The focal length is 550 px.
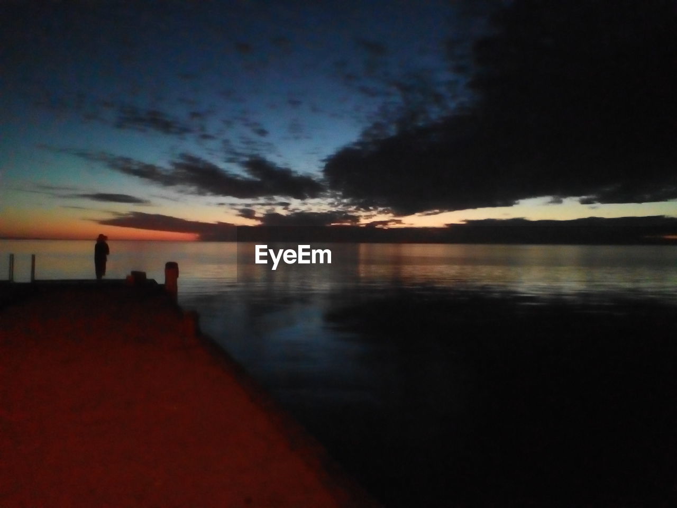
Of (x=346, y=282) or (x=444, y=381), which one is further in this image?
(x=346, y=282)

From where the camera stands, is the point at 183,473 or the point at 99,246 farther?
the point at 99,246

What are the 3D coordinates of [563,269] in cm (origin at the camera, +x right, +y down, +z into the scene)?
(2661, 184, 6519)

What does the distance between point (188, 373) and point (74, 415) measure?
224 cm

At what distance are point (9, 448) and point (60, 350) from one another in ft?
15.7

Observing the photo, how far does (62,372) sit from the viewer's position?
829cm

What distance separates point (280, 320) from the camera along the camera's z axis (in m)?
23.4

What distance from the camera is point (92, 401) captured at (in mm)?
6879

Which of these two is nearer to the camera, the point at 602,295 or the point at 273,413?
the point at 273,413

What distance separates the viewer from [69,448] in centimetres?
536

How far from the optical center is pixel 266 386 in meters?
13.2

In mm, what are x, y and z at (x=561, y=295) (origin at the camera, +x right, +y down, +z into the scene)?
(14012, 2576, 34656)

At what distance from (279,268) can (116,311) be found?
48.3 m

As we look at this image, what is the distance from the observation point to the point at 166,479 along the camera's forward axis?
4777 mm

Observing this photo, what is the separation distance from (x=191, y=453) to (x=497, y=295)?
31036mm

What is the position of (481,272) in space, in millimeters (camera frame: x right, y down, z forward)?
(14887, 1954, 57375)

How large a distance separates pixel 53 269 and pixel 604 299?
51.6 m

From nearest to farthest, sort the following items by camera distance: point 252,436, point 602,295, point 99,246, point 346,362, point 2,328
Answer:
1. point 252,436
2. point 2,328
3. point 346,362
4. point 99,246
5. point 602,295

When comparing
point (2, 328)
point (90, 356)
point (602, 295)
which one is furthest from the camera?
point (602, 295)

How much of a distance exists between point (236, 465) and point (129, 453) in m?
1.09

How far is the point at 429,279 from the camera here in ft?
153

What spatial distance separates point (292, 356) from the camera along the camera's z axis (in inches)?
657

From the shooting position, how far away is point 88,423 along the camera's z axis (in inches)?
240
